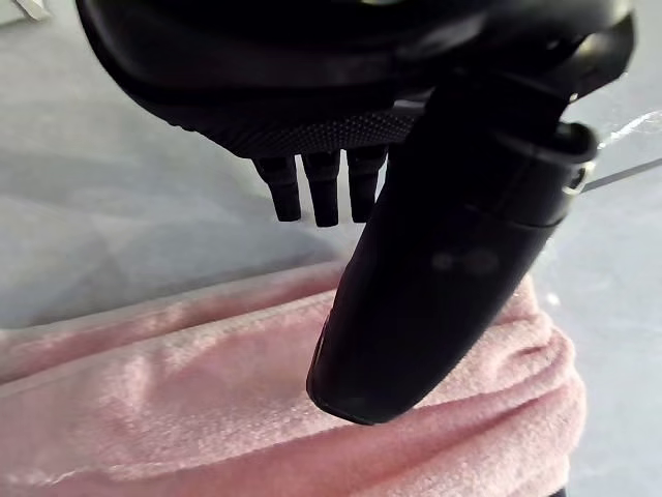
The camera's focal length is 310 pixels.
Question: does pixel (219, 363) sit closer to the lens than pixel (349, 301) does
1: Yes 2: No
Answer: 2: No

Question: Pixel (630, 207) or pixel (411, 392): which one is farther away from the camera?
1: pixel (630, 207) 2: pixel (411, 392)
Answer: 1: pixel (630, 207)

Question: I need the actual distance from pixel (123, 247) to pixel (411, 392), not the on-screen one.
1: 21.6 cm 2: 10.2 cm
Answer: 1: 21.6 cm

Question: Pixel (20, 375) — depth?
1: 7.3 cm 2: 5.2 cm 3: 10.3 cm 4: 14.6 cm
Answer: 4: 14.6 cm

Question: Which is the more faraway one, pixel (578, 158) or pixel (123, 247)?
1: pixel (578, 158) 2: pixel (123, 247)
Answer: 2: pixel (123, 247)

